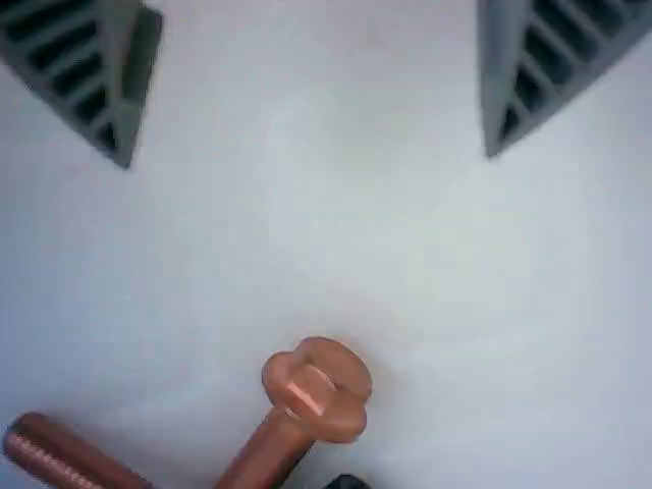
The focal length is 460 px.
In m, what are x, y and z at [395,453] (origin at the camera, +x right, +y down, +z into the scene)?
(0.027, 0.072, 0.155)

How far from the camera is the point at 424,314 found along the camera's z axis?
0.552 ft

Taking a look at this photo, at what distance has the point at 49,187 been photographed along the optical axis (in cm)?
18.0

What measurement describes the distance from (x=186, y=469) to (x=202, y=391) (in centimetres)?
2.4

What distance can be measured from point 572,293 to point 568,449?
2.11 inches

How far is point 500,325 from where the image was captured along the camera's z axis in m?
0.167

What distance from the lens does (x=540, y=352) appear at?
16.5 cm

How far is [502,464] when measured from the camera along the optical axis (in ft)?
0.506

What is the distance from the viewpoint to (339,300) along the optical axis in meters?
0.169

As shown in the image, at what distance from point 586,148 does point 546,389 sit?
97 mm

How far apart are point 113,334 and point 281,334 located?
5.9 cm

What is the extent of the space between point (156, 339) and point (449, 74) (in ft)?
0.518

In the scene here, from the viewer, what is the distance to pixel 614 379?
0.163m

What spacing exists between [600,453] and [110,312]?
0.176 meters

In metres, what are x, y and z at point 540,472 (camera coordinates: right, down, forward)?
(0.074, 0.077, 0.153)

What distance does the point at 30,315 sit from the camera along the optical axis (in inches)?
6.54

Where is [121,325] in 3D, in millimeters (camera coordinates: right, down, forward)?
(-69, 31, 165)

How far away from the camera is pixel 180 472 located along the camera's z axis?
6.00 inches
